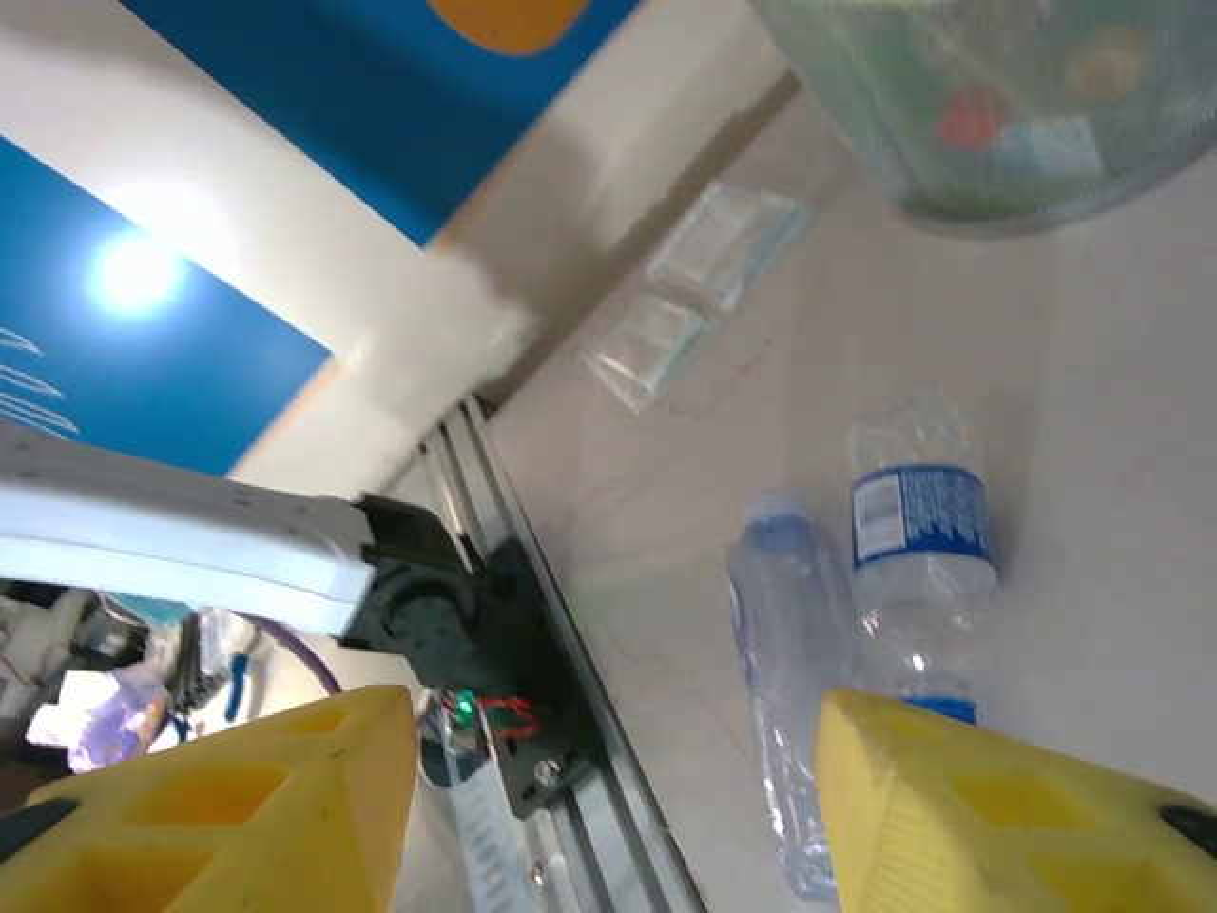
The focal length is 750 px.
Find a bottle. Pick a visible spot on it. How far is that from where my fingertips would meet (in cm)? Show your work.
Where the fingertips would meet: at (615, 723), depth ~ 9.4 cm
Bottle: at (923, 560), depth ~ 29.9 cm
Ahead = object depth - fingertip depth = 29.9 - 9.4 = 20.5 cm
Right of the fingertips ~ 12.6 cm
Down from the fingertips ~ 0.8 cm
Distance = sqrt(ahead**2 + right**2 + down**2) = sqrt(20.5**2 + 12.6**2 + 0.8**2) = 24.1 cm
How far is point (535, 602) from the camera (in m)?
0.514
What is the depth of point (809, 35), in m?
0.352
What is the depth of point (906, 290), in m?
0.442
